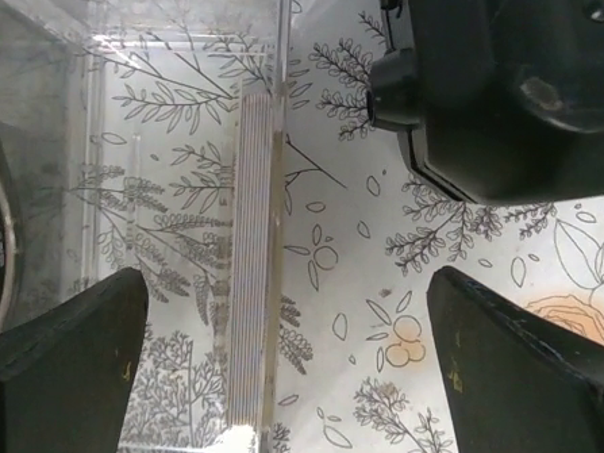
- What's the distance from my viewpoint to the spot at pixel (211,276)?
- 0.205 metres.
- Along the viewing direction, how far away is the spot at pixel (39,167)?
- 0.182 metres.
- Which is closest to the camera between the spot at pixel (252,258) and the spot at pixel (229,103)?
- The spot at pixel (252,258).
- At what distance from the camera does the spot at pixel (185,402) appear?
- 0.208 metres.
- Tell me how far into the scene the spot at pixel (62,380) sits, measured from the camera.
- 0.095 metres.
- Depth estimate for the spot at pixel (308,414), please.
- 0.206 metres.
